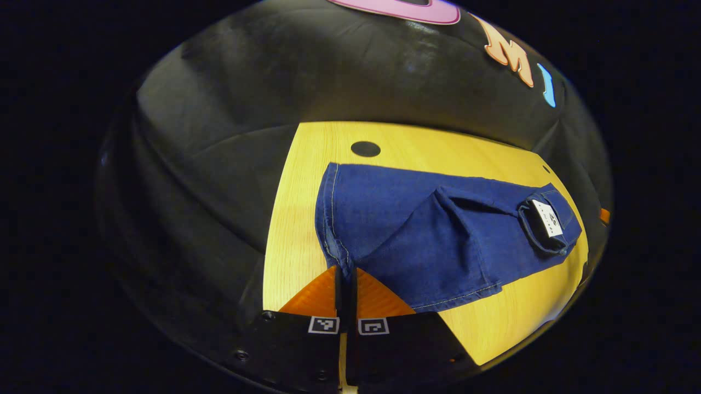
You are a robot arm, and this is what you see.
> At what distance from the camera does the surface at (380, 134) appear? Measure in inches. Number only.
14.4
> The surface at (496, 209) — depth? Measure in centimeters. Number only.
21.6
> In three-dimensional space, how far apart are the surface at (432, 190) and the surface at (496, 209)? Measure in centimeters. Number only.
12.4
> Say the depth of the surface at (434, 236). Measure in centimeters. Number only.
19.2
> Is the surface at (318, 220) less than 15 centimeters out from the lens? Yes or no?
no
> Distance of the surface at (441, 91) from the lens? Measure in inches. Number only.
11.6
